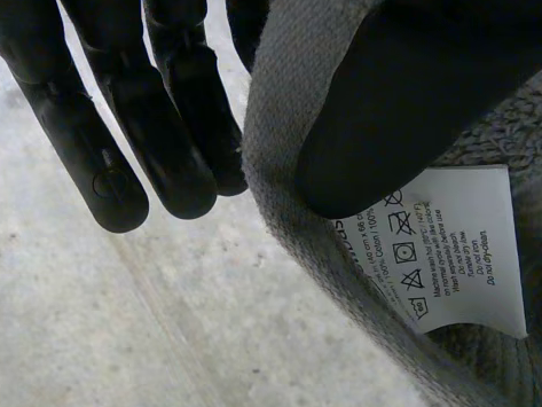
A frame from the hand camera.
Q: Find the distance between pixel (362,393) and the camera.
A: 67.6 cm.
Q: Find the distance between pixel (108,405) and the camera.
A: 58.3 cm.
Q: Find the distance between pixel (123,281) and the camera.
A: 67.1 cm.
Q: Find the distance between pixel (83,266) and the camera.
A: 66.6 cm.
